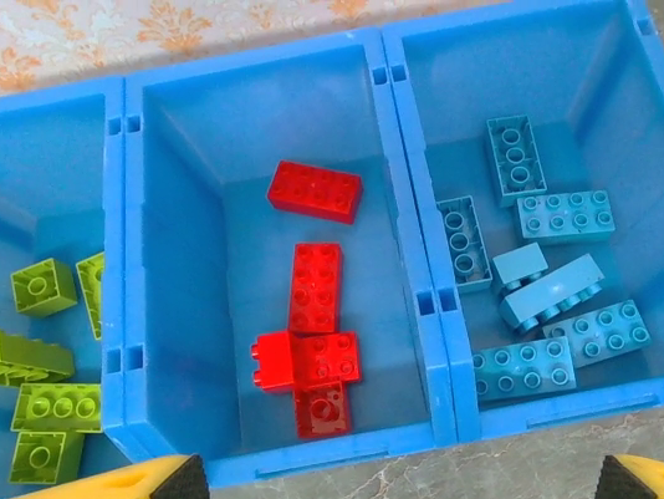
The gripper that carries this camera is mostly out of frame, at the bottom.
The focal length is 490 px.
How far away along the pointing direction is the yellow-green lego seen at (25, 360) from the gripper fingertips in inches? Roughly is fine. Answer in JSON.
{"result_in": 7}
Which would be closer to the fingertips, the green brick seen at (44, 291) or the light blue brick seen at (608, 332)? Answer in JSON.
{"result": "light blue brick"}
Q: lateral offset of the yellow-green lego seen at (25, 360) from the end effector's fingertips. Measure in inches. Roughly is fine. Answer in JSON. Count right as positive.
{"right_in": -9}
